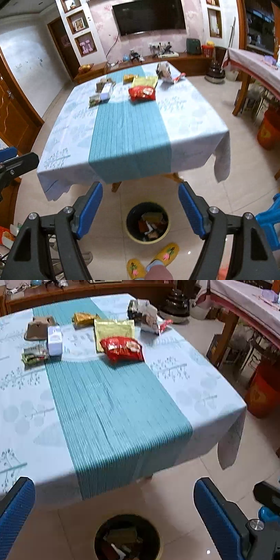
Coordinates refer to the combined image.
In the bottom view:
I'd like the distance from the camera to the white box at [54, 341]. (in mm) Close to 446 mm.
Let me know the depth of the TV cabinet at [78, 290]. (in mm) Around 1567 mm.
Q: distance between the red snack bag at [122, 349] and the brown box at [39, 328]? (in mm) Straight line: 245 mm.
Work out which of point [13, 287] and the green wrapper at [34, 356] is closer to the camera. The green wrapper at [34, 356] is closest.
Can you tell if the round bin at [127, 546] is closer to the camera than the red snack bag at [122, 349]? No.
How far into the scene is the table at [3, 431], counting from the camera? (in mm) Maybe 325 mm.
